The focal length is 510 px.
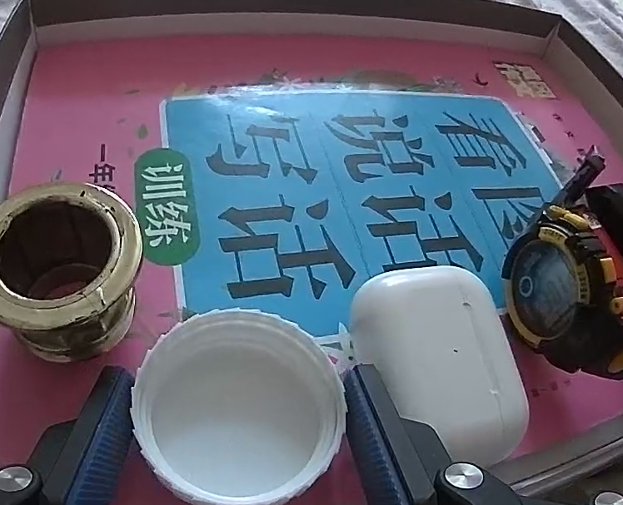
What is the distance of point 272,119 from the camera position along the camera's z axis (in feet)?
0.656

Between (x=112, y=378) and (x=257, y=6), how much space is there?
191 millimetres

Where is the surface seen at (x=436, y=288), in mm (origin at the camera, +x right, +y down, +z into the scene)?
(34, 10, 138)

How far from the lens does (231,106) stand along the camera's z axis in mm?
200

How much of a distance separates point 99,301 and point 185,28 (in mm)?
167

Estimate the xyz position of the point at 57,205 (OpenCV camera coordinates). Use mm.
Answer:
(-63, -12, 118)

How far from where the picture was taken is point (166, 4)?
0.697 ft

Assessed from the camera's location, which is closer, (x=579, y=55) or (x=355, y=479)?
(x=355, y=479)

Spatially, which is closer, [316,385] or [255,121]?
[316,385]

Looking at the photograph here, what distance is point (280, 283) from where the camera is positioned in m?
0.155

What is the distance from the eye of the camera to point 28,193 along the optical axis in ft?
0.382

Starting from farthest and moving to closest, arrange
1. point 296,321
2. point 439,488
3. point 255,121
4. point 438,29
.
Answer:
point 438,29
point 255,121
point 296,321
point 439,488

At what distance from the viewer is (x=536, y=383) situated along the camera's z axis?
0.152 meters

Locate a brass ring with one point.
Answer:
(55, 270)

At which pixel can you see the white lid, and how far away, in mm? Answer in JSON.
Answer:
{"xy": [238, 416], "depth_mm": 108}

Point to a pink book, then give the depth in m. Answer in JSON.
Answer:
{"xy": [336, 141], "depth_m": 0.198}

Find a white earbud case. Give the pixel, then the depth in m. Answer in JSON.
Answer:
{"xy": [436, 349], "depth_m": 0.127}

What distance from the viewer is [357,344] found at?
135mm

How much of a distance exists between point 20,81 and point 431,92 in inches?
7.30

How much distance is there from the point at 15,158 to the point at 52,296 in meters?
0.070

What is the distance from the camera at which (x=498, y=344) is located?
132 millimetres
